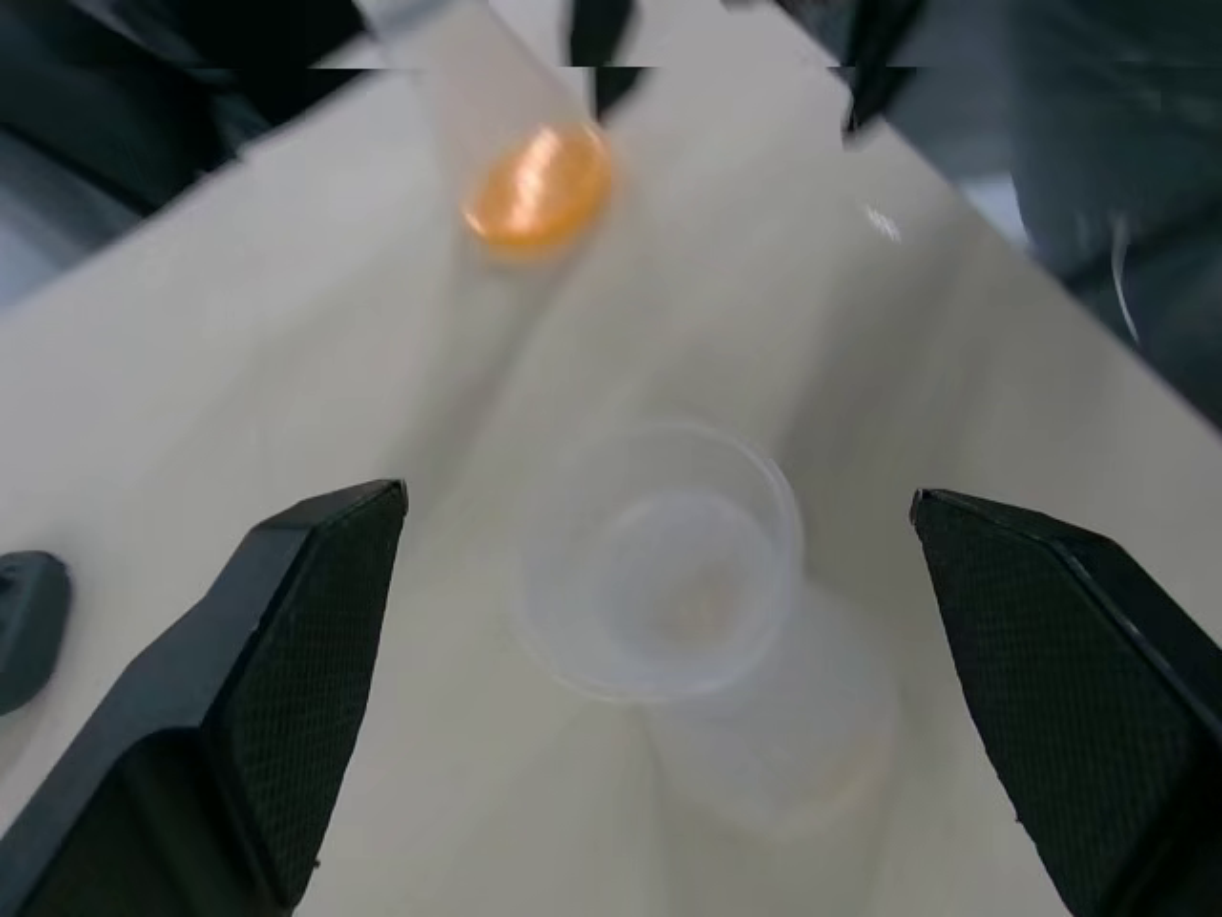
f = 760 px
Operator: The orange liquid @ [545, 190] width, in inches?
Robot: approximately 3.8 inches
